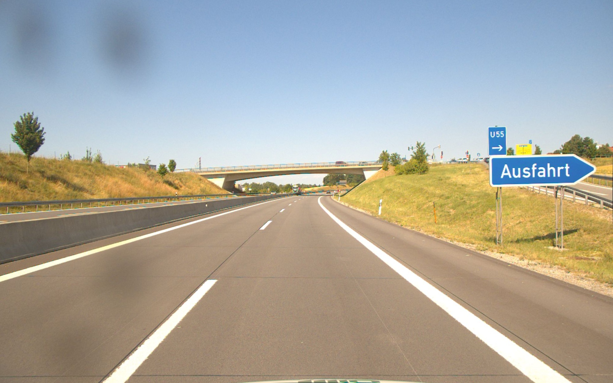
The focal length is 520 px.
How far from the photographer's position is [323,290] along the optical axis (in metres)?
7.88

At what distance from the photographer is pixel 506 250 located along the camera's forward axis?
535 inches

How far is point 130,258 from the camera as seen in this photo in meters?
11.3

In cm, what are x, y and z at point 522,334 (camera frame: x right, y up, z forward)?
(222, -146, 543)

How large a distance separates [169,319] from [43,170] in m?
59.3

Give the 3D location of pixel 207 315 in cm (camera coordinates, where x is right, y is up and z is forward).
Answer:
(-127, -148, 631)

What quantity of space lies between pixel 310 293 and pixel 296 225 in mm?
15334

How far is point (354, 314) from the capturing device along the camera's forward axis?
639cm

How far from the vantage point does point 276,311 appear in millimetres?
6546

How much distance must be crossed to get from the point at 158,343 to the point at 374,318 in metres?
2.52

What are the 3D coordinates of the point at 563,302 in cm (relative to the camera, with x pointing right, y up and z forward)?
(353, -152, 724)

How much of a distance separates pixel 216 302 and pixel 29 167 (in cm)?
5435

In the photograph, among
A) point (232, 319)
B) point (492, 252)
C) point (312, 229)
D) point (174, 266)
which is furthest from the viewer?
point (312, 229)

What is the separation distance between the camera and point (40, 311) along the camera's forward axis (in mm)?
6444

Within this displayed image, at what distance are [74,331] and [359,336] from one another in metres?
3.06

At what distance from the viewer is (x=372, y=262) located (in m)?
11.1

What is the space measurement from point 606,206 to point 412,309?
63.0ft

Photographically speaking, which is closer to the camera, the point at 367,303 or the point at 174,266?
the point at 367,303

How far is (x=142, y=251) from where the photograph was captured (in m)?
12.8

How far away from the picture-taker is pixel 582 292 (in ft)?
25.9

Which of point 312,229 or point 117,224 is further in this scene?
point 312,229

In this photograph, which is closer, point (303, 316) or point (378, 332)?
point (378, 332)

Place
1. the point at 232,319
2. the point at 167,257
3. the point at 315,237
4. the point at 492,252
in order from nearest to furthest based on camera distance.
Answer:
the point at 232,319
the point at 167,257
the point at 492,252
the point at 315,237
